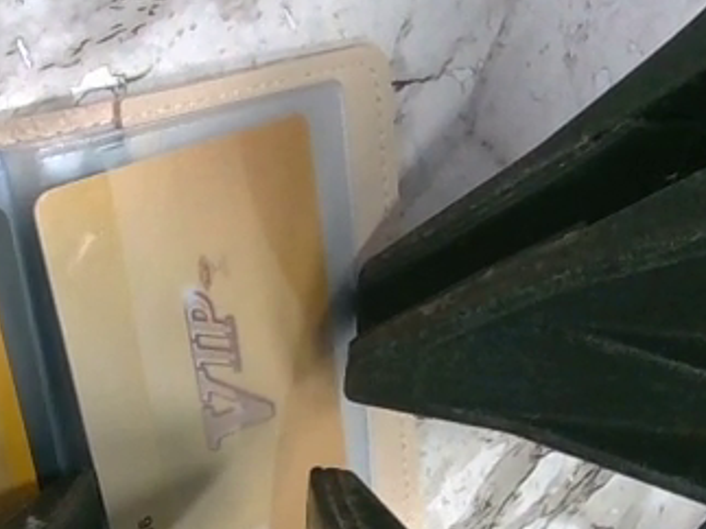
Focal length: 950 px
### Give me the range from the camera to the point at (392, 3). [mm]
180 millimetres

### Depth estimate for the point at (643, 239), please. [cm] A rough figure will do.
13 centimetres

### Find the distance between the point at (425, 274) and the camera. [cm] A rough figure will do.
17 centimetres

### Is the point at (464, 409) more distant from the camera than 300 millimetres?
No

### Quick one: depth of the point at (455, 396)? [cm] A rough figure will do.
16 centimetres

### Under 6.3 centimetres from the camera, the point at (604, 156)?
No

